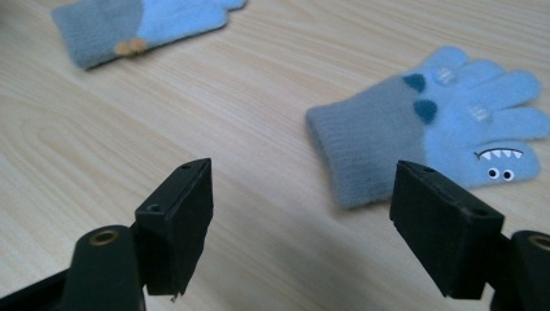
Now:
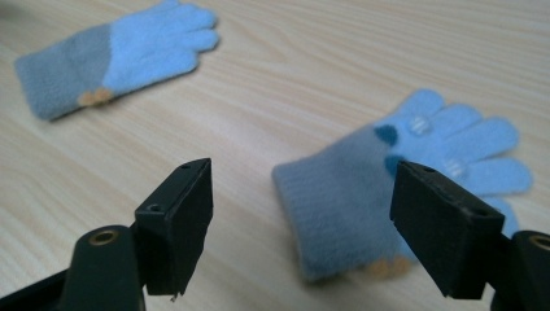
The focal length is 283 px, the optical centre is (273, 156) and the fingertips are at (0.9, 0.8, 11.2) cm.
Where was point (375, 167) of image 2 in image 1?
[405, 110]
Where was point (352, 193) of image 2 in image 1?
[383, 133]
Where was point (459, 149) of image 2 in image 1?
[484, 98]
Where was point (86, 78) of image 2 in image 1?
[121, 29]
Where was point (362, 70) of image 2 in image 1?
[387, 29]
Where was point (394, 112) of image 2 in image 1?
[421, 65]
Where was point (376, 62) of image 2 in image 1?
[401, 22]
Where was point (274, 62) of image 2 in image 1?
[301, 21]
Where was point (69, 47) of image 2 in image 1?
[103, 0]
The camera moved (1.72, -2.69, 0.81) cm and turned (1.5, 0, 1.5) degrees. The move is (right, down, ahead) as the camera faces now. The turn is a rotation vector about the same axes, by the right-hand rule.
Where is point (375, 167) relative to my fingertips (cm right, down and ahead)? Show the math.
Same point in image 1: (405, 110)
Lens distortion: small
With the camera's turn undone = (405, 110) rotated by (-1.5, 0, -1.5) degrees = (403, 114)
Shift in y = 114 - 167 = -53 px
Pixels from centre = 114 - 156 = -42 px
Depth = (focal length * move down - pixels from centre * move ahead) / shift = (283 * (-2.69) - (-42) * 0.81) / (-53) = (-761.27 - (-34.02)) / (-53) = -727.25 / (-53) = 13.7 cm
Right of the camera = (x - centre x) * depth / focal length = (375 - 273) * 13.7 / 283 = 4.9 cm
Down from the camera = (y - centre y) * depth / focal length = (167 - 156) * 13.7 / 283 = 0.5 cm
Offset = (right, down, depth) - fingertips = (4.9, 0.5, 13.7) - (0.9, 0.8, 11.2) = (4.0, -0.3, 2.5) cm
Between the fingers? no
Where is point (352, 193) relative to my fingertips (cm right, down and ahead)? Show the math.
Same point in image 1: (383, 133)
Lens distortion: small
With the camera's turn undone = (383, 133) rotated by (-1.5, 0, -1.5) degrees = (382, 138)
Shift in y = 138 - 193 = -55 px
Pixels from centre = 138 - 156 = -18 px
Depth = (focal length * move down - pixels from centre * move ahead) / shift = (283 * (-2.69) - (-18) * 0.81) / (-55) = (-761.27 - (-14.58)) / (-55) = -746.69 / (-55) = 13.6 cm
Right of the camera = (x - centre x) * depth / focal length = (352 - 273) * 13.6 / 283 = 3.8 cm
Down from the camera = (y - centre y) * depth / focal length = (193 - 156) * 13.6 / 283 = 1.8 cm
Offset = (right, down, depth) - fingertips = (3.8, 1.8, 13.6) - (0.9, 0.8, 11.2) = (2.9, 1.0, 2.4) cm
Between the fingers? no
